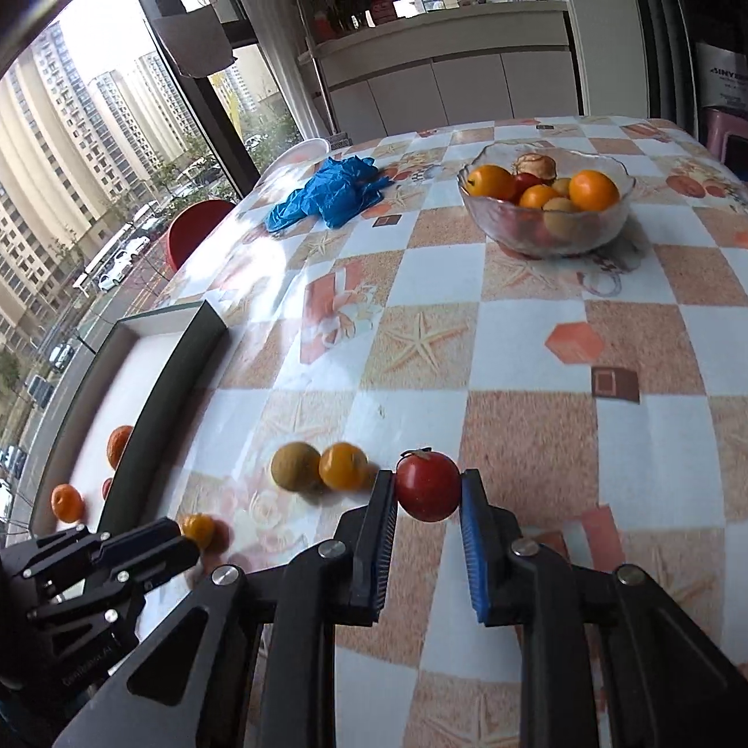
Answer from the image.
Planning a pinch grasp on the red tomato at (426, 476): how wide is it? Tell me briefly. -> Best guess: 21 millimetres.
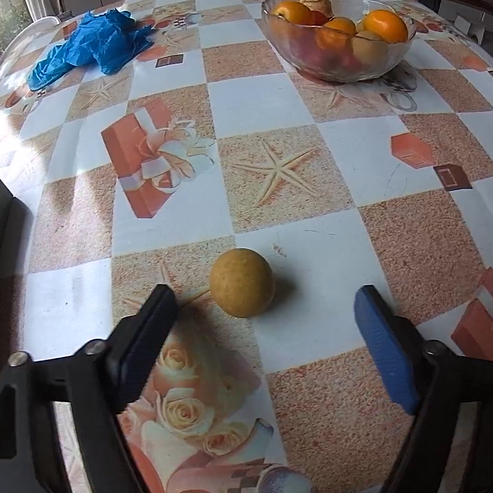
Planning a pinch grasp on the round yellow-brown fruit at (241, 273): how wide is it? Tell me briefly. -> Best guess: 24 millimetres.
